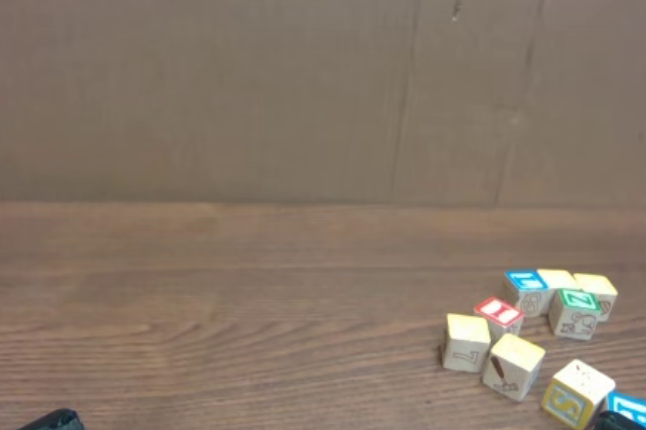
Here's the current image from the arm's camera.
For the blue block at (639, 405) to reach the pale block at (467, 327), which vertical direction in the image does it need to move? up
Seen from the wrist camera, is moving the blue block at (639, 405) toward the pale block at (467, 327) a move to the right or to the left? left
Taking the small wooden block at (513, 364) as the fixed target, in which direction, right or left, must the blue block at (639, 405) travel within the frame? left
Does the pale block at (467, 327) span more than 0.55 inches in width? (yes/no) yes
